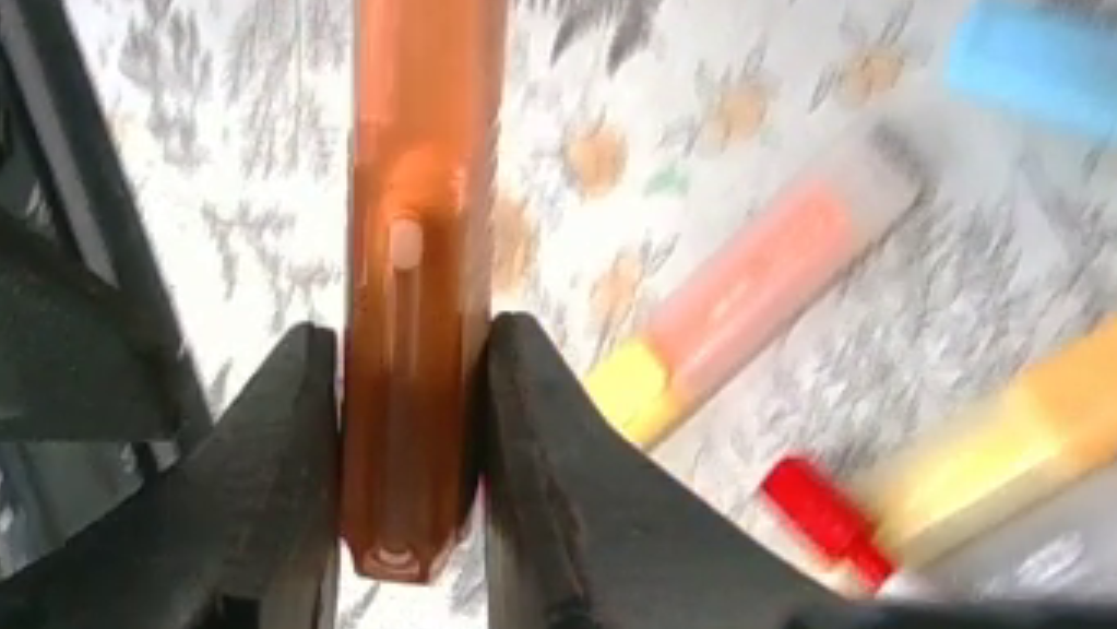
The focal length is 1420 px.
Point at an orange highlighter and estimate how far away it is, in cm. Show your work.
Pixel: (430, 24)
Edges: (355, 122), (496, 126)
Apparent size = sqrt((496 - 355)^2 + (126 - 122)^2) = 141 px
Physical size ≈ 1.2 cm
Depth = focal length * physical size / apparent size = 1420 * 1.2 / 141 = 12.1 cm
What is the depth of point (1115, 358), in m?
0.288
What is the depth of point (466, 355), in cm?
12.6
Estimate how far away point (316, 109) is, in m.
0.452
